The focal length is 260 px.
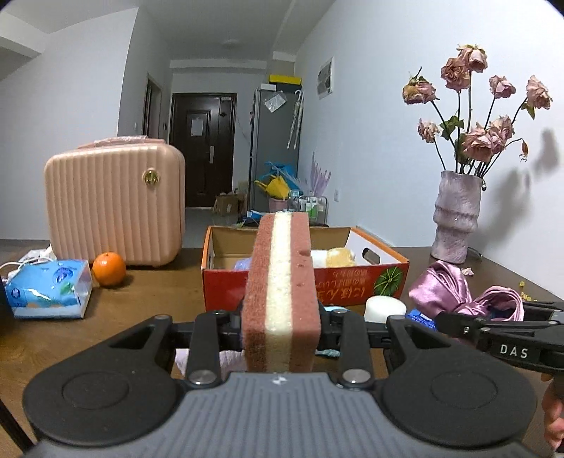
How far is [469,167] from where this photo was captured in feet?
1.761

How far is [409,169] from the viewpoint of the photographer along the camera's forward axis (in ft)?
3.675

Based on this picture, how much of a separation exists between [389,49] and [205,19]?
8.280 feet

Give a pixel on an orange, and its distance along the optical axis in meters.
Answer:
(109, 268), 0.379 meters

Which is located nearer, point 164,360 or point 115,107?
point 164,360

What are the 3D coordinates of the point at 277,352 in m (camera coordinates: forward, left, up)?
(0.096, 0.001, -0.046)

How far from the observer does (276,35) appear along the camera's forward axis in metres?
2.818

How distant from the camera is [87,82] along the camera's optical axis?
6.110ft

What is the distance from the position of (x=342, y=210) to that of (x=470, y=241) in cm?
118.4

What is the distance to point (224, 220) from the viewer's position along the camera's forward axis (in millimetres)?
3910

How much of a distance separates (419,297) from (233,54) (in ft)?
15.185

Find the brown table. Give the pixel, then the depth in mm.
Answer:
(148,296), 382 mm

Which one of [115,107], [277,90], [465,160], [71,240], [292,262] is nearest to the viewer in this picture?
[292,262]

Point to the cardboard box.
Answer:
[347, 286]

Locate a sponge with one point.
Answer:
(280, 296)

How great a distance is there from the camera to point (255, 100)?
2811 mm

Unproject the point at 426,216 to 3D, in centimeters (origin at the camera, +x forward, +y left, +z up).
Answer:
(101.9, -63.1, 8.3)

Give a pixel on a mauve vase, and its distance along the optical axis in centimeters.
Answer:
(457, 215), 56.9 centimeters

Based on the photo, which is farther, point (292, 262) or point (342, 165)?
point (342, 165)

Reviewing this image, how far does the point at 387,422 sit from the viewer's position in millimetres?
42

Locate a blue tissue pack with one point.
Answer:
[48, 288]

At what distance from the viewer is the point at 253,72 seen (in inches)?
160.06

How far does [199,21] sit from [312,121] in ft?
6.566
